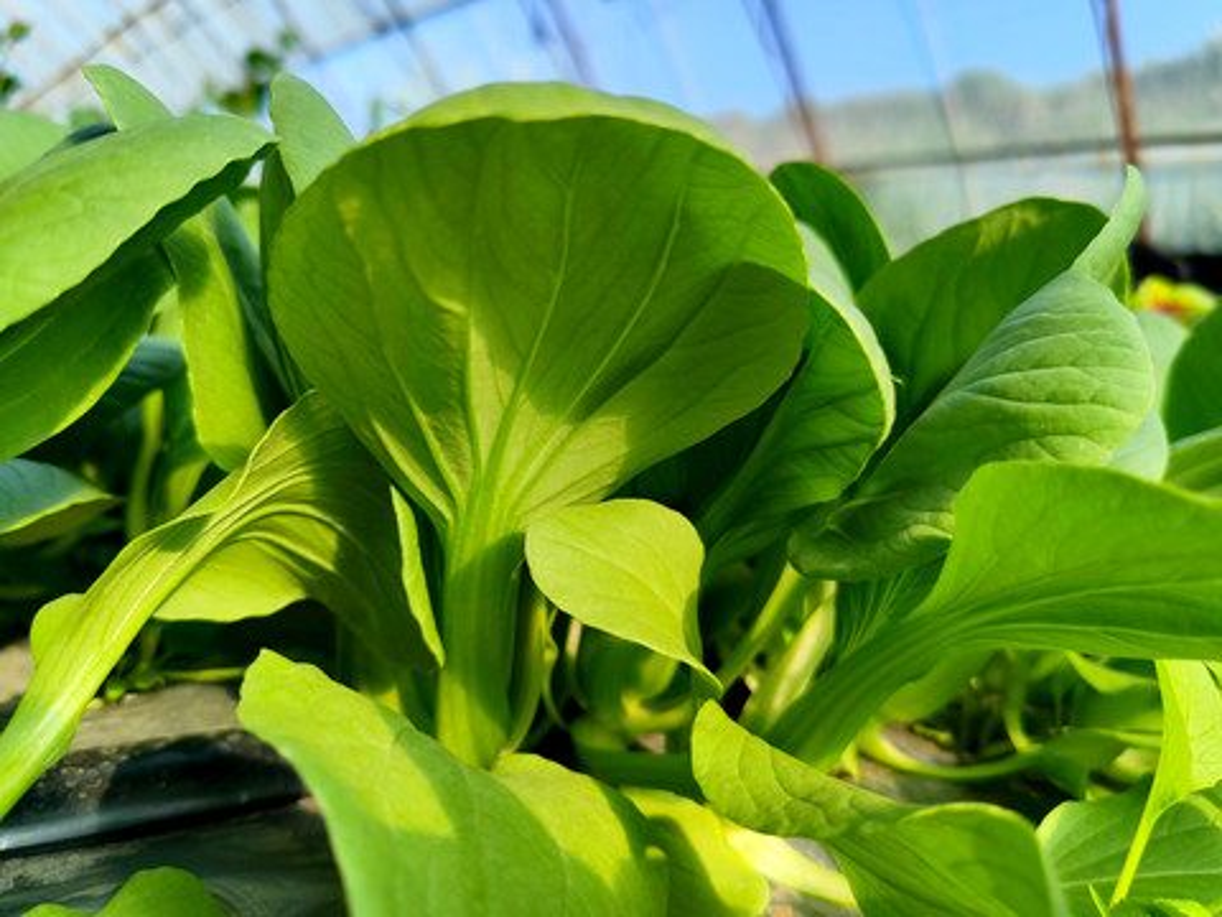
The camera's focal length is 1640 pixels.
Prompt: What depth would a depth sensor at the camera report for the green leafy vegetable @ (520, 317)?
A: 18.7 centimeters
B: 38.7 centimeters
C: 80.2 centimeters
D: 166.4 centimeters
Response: B

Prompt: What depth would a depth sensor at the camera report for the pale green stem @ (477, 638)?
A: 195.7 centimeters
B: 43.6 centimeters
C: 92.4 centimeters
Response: B

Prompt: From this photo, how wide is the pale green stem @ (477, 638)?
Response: 2.0 centimeters

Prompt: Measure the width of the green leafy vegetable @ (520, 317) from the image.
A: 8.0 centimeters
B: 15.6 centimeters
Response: B

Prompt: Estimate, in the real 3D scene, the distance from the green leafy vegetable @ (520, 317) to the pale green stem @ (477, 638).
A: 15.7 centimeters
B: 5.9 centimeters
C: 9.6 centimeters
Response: C

